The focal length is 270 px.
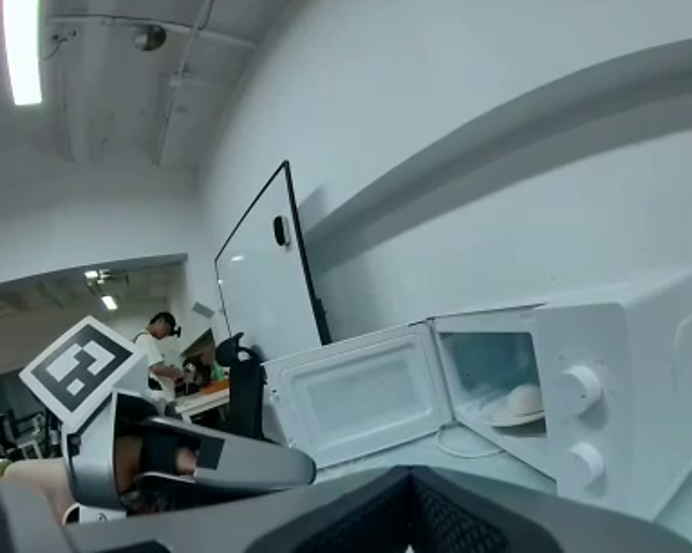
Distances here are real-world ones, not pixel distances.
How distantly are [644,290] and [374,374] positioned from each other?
0.477 meters

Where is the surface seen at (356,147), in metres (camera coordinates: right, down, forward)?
(0.028, -0.481, 1.004)

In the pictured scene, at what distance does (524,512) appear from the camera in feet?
0.159

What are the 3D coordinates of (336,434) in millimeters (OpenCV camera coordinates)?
(-30, 325, 516)

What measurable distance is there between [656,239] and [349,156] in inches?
40.22

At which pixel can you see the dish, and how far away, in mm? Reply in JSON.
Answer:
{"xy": [519, 402], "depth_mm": 361}

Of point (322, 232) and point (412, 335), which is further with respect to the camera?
point (322, 232)

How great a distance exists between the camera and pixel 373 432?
1.675 feet

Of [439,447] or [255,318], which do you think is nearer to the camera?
[439,447]

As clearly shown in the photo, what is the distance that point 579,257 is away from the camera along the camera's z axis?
57.5 cm

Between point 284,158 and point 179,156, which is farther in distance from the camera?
point 179,156

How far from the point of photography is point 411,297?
1026mm

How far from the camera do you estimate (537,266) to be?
2.186 ft

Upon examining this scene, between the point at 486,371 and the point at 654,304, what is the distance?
0.461m

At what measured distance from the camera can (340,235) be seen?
52.14 inches

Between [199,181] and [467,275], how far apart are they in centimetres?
301.6

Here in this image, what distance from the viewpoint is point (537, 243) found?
0.665m

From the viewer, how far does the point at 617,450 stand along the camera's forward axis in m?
0.122

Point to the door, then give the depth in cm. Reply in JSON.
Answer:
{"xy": [358, 391], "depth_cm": 53.1}
